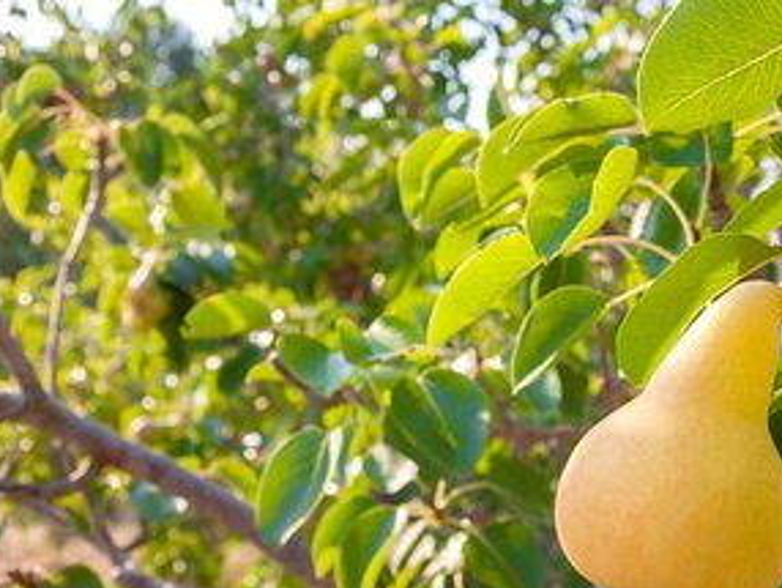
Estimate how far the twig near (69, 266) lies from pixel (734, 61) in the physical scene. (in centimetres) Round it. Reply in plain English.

Just about 71 cm.

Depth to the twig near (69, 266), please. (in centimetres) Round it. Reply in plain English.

Its depth is about 95 cm.

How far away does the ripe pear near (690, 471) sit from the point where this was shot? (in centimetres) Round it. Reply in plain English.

34 cm.

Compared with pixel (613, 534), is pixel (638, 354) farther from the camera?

Yes.

